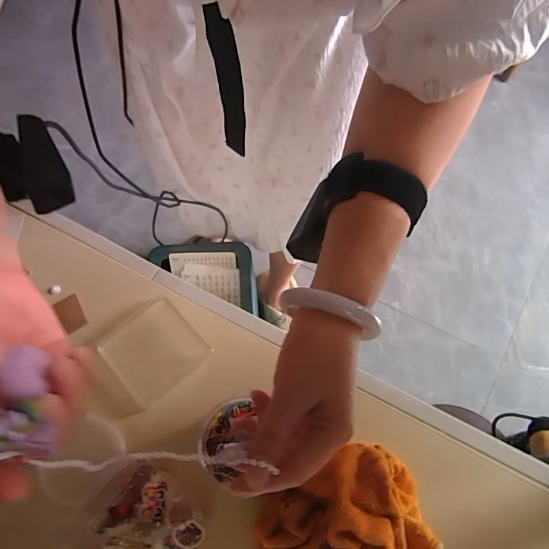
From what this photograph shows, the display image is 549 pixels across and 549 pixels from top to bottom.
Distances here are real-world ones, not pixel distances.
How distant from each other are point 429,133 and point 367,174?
4.4 centimetres

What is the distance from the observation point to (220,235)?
0.825 metres

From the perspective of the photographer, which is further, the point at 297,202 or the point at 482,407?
the point at 482,407

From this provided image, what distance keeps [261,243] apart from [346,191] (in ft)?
1.732

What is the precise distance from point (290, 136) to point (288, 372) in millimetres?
399

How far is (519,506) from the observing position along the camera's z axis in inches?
13.33

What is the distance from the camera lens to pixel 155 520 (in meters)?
0.310

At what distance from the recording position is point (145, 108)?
53.2cm

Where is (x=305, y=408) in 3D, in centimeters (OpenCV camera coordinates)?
(1.8, 8.1, 22.3)

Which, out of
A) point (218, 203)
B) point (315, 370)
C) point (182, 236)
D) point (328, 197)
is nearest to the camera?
point (315, 370)

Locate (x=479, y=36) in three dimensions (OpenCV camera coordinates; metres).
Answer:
(0.113, -0.130, 0.237)

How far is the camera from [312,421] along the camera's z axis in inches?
8.70

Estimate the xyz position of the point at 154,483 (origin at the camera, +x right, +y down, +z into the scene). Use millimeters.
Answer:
(-111, 193, 325)

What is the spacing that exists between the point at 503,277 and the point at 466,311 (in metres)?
0.139

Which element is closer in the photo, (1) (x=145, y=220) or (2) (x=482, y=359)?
(2) (x=482, y=359)

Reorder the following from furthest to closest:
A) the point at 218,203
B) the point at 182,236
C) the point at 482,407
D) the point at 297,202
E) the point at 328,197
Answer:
the point at 182,236, the point at 482,407, the point at 218,203, the point at 297,202, the point at 328,197

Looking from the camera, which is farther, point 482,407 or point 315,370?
point 482,407

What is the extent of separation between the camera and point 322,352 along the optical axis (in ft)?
0.746

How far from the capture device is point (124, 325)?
1.343 ft

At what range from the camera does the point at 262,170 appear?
2.155 feet

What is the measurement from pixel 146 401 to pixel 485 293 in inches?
38.31

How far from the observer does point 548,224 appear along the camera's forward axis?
1142mm

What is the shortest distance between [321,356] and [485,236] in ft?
3.595
